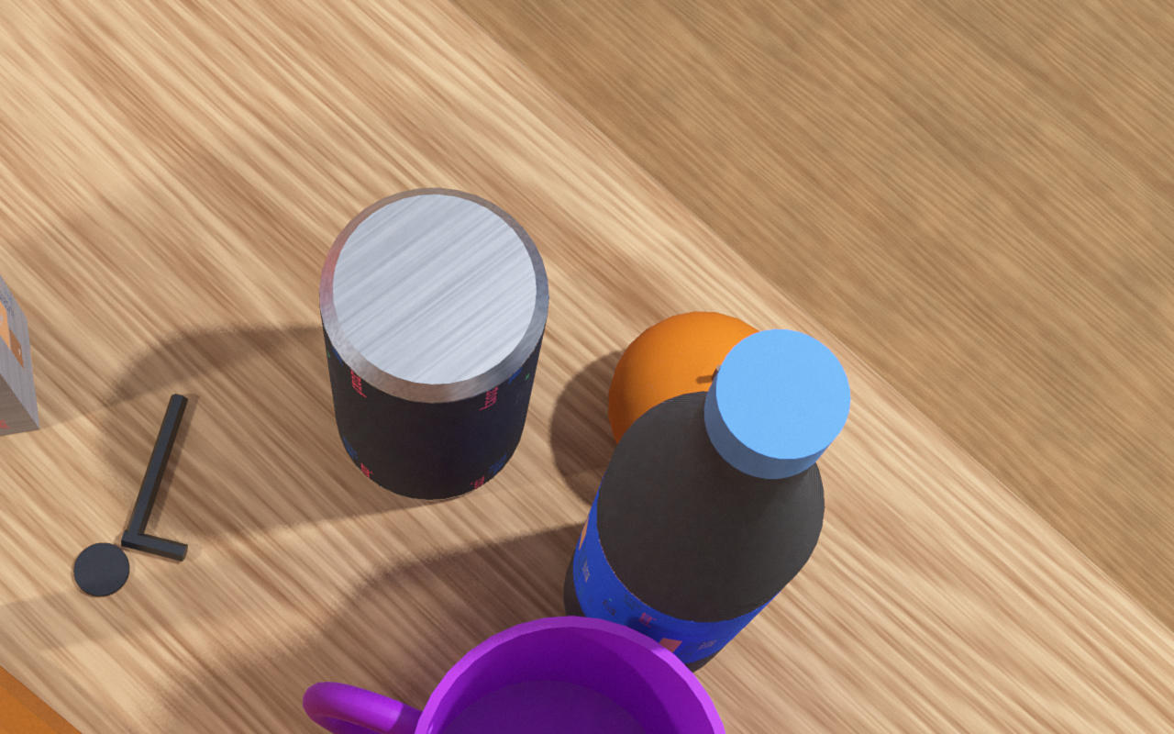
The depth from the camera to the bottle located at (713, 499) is 42.7 centimeters.
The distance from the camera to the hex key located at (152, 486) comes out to 59.8 centimeters.
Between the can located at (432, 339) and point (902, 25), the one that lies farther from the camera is point (902, 25).
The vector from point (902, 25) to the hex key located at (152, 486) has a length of 96.4 centimeters.
